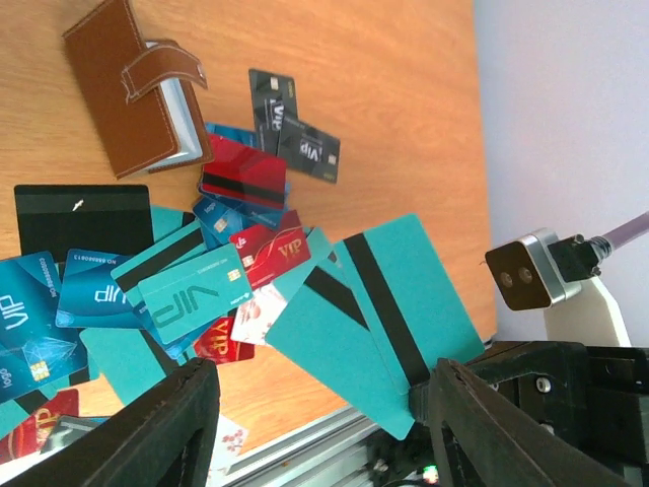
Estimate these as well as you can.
Suppose someone at the camera is told the red VIP card near (269, 253) is leftward of the blue card near (42, 352). Were they told the truth?
A: yes
B: no
B

In a horizontally flipped copy of this photo, which side of the blue card near (42, 352) would the red VIP card near (269, 253) be on: left or right?
A: left
B: right
A

If a depth image from this camera shows near things brighter, would the black card near (309, 151) appear darker than the blue card near (42, 352)?
A: yes
B: no
A

If the card holder near (134, 80) were slid sideways to the nearer side edge of the photo, which edge would it reach, left or right?
A: right
B: left
B

